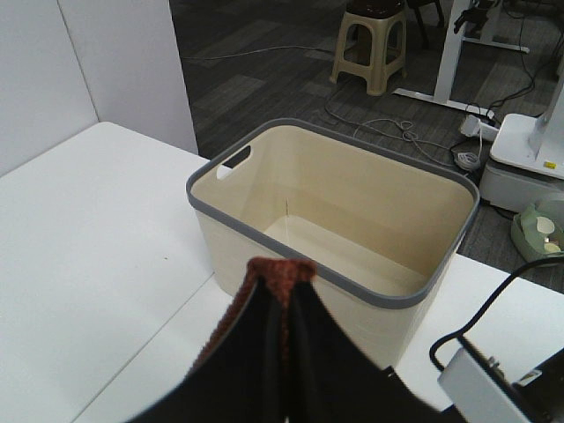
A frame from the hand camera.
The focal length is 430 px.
In this picture, how far from the camera is the cream basket at (335, 282)?
Close to 49.5 centimetres.
Depth order question: does the spot at (137, 160) come after the spot at (352, 24) going away from the camera?
No.
what is distance of the spot at (549, 44) to the camera
Roughly 335.2 centimetres.
